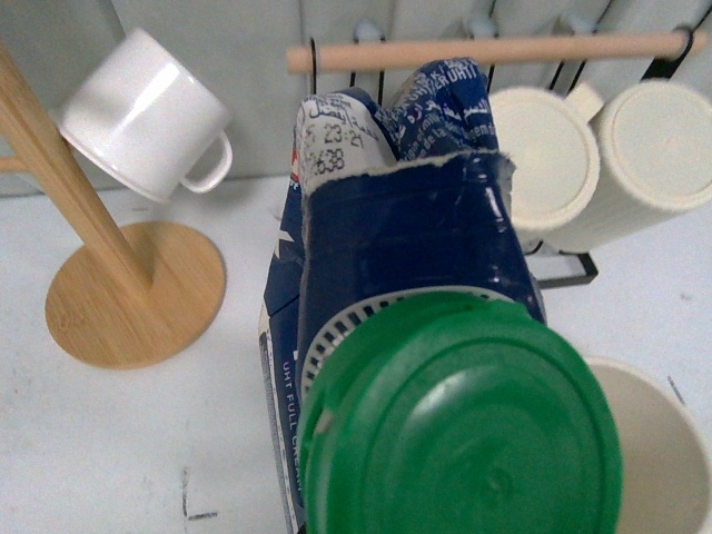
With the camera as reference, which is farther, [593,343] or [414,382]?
[593,343]

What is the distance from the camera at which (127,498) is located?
265 mm

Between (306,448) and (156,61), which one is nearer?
(306,448)

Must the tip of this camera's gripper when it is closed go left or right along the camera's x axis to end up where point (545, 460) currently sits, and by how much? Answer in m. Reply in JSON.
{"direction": "right", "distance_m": 0.017}

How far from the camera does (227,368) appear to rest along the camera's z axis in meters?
0.32

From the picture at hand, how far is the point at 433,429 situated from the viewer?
0.187ft

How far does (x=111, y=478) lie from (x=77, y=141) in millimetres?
199

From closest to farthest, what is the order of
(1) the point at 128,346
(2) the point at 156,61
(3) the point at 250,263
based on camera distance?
(2) the point at 156,61 → (1) the point at 128,346 → (3) the point at 250,263

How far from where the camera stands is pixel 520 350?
0.06 meters

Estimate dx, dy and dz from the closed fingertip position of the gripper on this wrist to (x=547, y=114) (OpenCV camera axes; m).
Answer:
(0.089, -0.103, 0.123)

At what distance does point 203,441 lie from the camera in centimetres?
28.7

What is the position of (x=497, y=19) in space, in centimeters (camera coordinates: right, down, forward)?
(9.5, -17.1, 29.5)

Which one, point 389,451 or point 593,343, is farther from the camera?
point 593,343

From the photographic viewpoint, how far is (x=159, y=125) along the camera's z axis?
0.23m

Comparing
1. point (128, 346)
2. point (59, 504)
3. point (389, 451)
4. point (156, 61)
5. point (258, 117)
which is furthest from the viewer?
point (258, 117)

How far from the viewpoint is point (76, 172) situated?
0.23 m

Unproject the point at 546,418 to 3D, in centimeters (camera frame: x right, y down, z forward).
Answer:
(2.6, 2.0, 6.0)

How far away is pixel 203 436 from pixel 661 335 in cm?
35.3

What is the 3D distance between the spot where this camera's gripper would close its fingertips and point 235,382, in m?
0.23

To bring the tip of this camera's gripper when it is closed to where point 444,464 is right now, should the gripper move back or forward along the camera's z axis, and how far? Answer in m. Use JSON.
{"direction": "back", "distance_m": 0.044}

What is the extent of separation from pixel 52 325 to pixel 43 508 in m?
0.12

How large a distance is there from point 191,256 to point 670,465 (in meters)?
0.34

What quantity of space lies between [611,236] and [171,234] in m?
0.32

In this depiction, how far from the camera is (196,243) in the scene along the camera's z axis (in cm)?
35.8

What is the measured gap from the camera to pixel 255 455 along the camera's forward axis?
0.930 ft

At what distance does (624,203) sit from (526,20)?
14.7 centimetres

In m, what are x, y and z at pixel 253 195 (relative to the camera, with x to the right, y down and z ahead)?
(-0.094, -0.072, 0.405)
